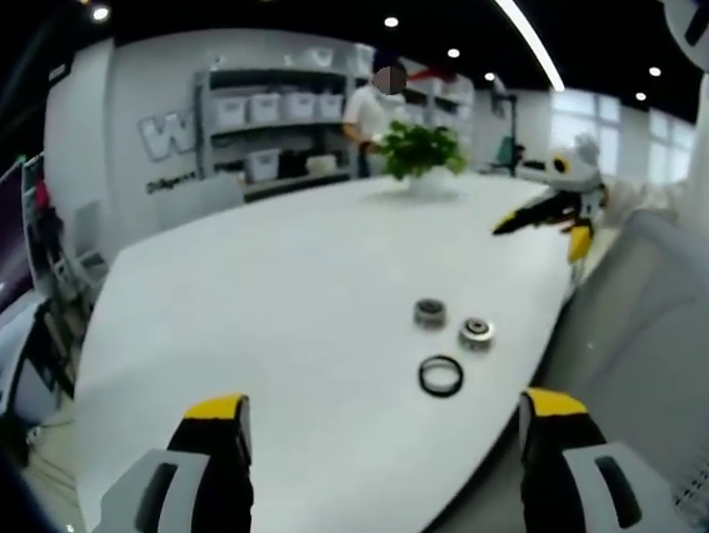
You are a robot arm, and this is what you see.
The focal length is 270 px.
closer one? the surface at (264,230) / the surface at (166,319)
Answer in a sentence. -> Weighing the surface at (264,230) against the surface at (166,319) for camera distance, the nearer is the surface at (166,319).
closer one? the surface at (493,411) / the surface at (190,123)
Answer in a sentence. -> Weighing the surface at (493,411) against the surface at (190,123) for camera distance, the nearer is the surface at (493,411).
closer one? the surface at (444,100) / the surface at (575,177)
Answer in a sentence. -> Weighing the surface at (444,100) against the surface at (575,177) for camera distance, the nearer is the surface at (575,177).
